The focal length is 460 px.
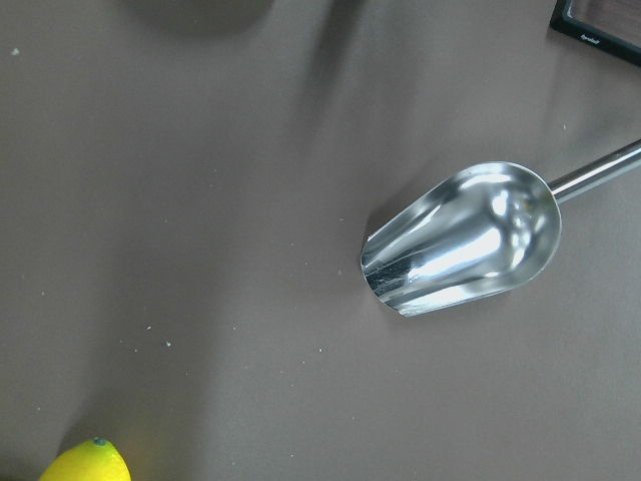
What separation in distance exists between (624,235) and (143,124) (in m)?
0.41

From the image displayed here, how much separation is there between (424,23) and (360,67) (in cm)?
6.4

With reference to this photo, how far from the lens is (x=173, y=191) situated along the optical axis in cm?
35.6

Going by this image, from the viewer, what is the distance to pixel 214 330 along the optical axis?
0.36m

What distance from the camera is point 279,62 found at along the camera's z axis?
0.36 meters

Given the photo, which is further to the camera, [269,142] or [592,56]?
[592,56]

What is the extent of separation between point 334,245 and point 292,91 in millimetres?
125

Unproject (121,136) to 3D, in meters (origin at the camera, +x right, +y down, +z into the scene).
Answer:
(-0.152, -0.078, 0.352)

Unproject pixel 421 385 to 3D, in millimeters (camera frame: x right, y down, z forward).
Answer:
(81, 120, 379)

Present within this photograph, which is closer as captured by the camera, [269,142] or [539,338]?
[269,142]

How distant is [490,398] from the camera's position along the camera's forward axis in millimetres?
385

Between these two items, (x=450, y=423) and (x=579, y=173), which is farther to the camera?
(x=450, y=423)

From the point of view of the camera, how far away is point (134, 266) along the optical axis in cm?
35.4

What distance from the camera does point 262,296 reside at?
1.195ft

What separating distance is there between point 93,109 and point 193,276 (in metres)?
0.15

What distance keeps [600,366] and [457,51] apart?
29.1 centimetres

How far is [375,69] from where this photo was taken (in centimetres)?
37.1

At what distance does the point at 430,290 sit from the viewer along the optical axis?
35.9cm

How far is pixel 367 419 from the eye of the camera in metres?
0.38

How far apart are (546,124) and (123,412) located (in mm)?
410

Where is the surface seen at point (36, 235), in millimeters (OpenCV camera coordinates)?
(-214, -2, 347)
